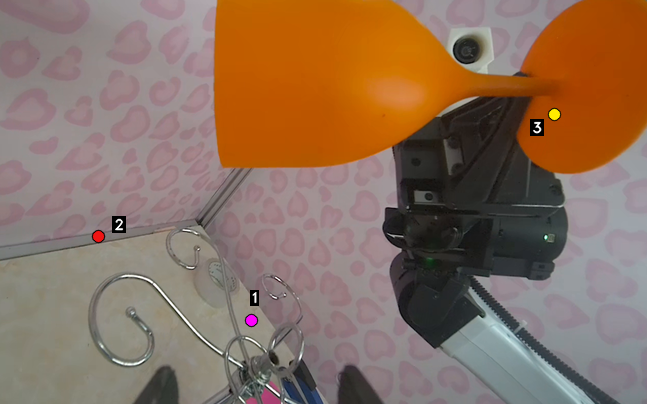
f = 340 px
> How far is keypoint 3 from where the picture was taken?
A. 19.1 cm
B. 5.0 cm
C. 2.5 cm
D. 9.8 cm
A
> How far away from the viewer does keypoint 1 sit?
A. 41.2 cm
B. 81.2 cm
B
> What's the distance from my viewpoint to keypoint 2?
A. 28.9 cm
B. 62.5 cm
B
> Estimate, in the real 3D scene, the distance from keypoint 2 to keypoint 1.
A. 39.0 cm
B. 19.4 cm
A
